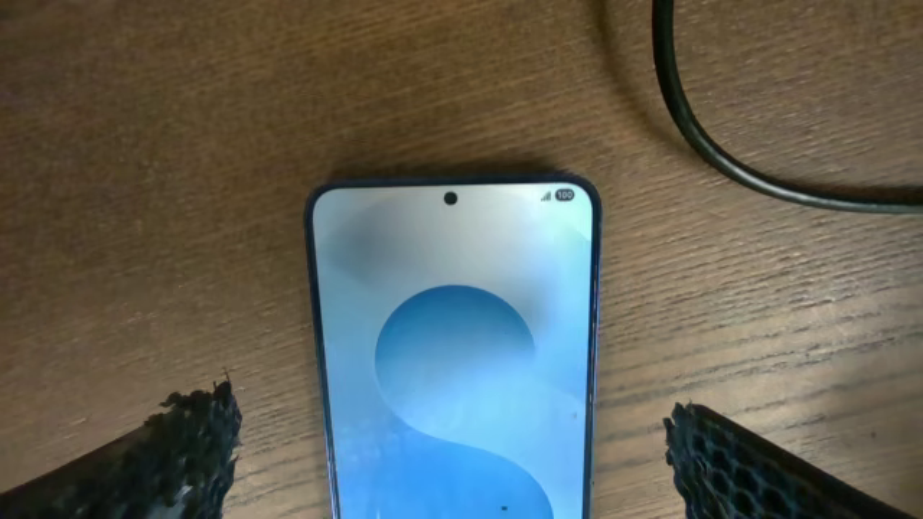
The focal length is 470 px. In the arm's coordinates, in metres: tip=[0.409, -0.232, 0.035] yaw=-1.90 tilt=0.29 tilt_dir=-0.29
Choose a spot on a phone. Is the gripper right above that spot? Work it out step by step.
Phone: pixel (453, 261)
Going straight down, the gripper lands at: (460, 358)
Offset right in the picture ≈ -0.002 m
Offset up in the picture ≈ 0.028 m
Picture right, in the arm's axes = (cos(yaw), sin(yaw)) = (cos(-1.90), sin(-1.90)) = (-0.323, -0.946)
Picture up, in the arm's axes = (-sin(yaw), cos(yaw)) = (0.946, -0.323)
Move = offset right × picture right + offset up × picture up = -0.002 × (-0.323, -0.946) + 0.028 × (0.946, -0.323) = (0.027, -0.007) m
New position = tip + move = (0.409, -0.232) + (0.027, -0.007) = (0.436, -0.239) m
Length of the move = √(0.027² + (-0.007)²) = 0.028 m
Lined up (within 0.02 m)? 0.028 ≥ 0.02, so no
